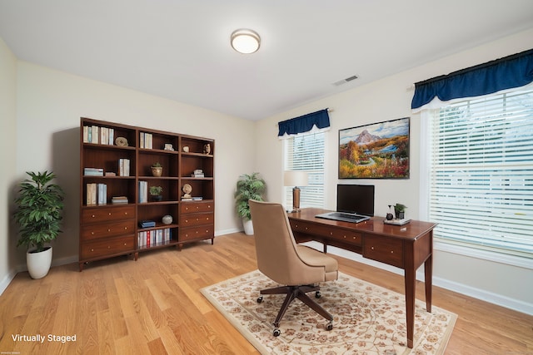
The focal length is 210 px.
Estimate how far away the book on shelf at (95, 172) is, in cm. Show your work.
Endpoints: (83, 171), (103, 172)
True size ~ 27.0 cm
Size in the image = sqrt((103 - 83)**2 + (172 - 171)**2) = 20 px
Distance = focal length * true size / size in the image = 210 * 27.0 / 20 = 283.5 cm
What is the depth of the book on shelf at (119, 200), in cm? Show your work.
Endpoints: (111, 200), (128, 200)
True size ~ 24.7 cm
Size in the image = 128 - 111 = 17 px
Distance = focal length * true size / size in the image = 210 * 24.7 / 17 = 305.1 cm
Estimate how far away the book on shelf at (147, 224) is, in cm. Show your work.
Endpoints: (138, 225), (155, 223)
True size ~ 27.2 cm
Size in the image = sqrt((155 - 138)**2 + (225 - 223)**2) = 17 px
Distance = focal length * true size / size in the image = 210 * 27.2 / 17 = 336.0 cm
